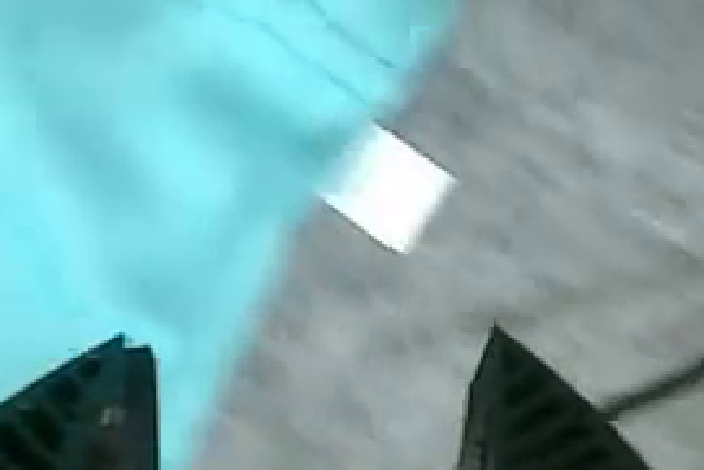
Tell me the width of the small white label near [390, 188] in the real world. Approximately 1.7 cm.
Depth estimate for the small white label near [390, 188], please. Approximately 18.6 cm.
